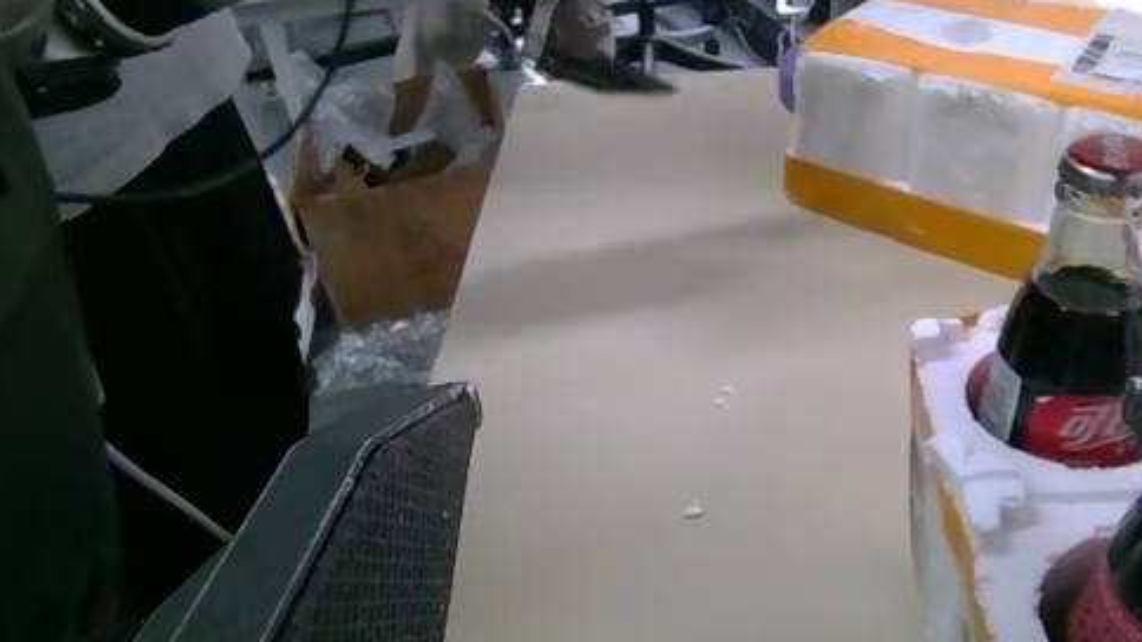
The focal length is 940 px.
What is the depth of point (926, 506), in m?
0.308
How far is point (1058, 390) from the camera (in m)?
0.274
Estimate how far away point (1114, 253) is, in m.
0.259
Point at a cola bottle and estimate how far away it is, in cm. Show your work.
Location: (1079, 329)
Opposite edges: (1045, 457), (1109, 135)
Size in the image = √((1109 - 1045)² + (457 - 135)²) = 328 px
Real size ≈ 9.5 cm
Depth = focal length · real size / size in the image = 940 · 9.5 / 328 = 27.2 cm
